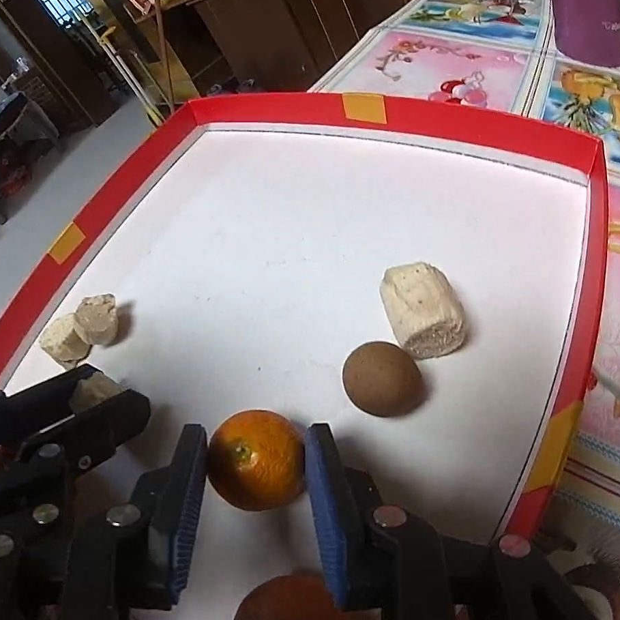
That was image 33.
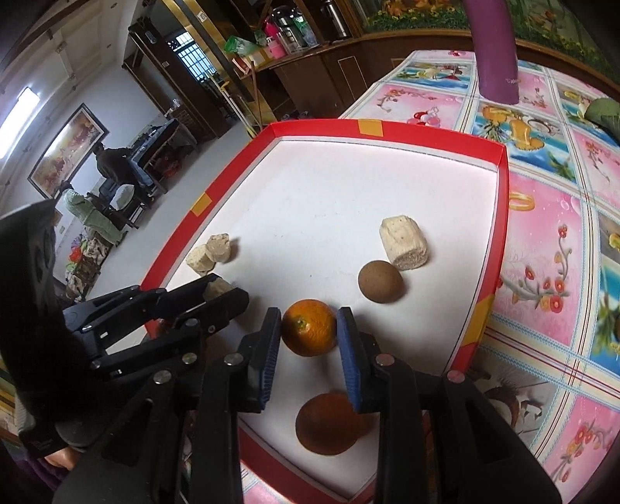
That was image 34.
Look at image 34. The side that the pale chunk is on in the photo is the right.
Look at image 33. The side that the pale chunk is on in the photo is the right.
